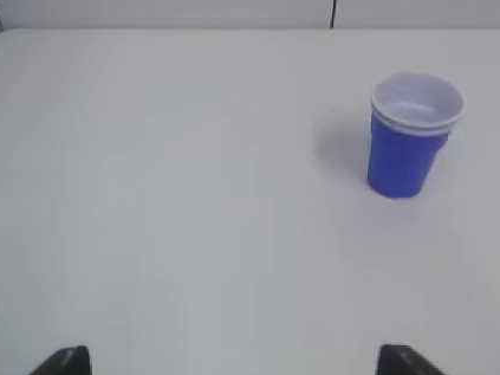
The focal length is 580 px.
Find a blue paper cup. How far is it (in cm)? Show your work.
Location: (416, 107)
Opposite edges: (372, 186), (431, 76)
Size in the image = sqrt((431 - 372)**2 + (186 - 76)**2) = 125 px
True size ~ 10.4 cm
Depth = focal length * true size / size in the image = 580 * 10.4 / 125 = 48.3 cm
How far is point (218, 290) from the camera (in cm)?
45.3
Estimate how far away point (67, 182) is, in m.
0.535
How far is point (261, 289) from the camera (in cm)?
45.3
